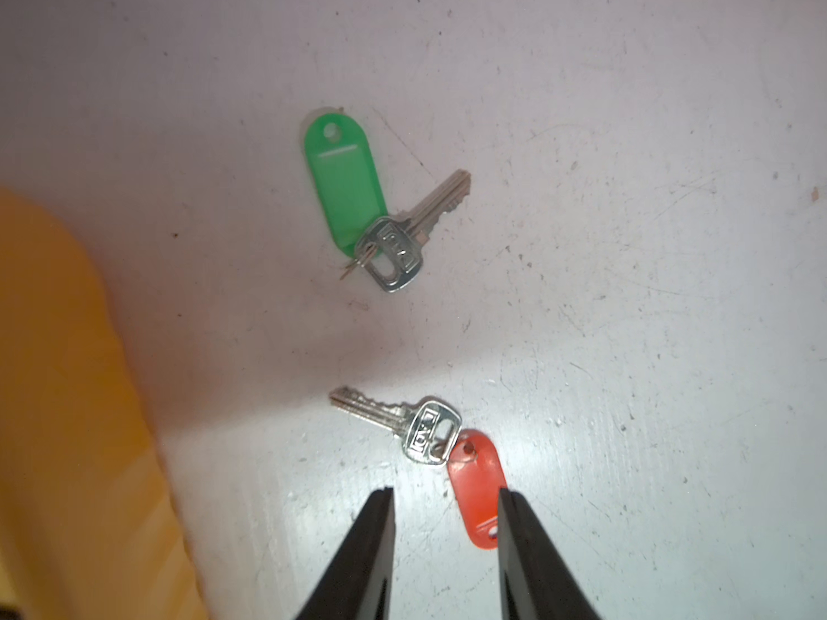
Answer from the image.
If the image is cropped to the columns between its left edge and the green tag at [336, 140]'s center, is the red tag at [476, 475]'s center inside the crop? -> No.
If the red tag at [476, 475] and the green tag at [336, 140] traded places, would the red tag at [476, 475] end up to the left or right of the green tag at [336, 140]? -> Left.
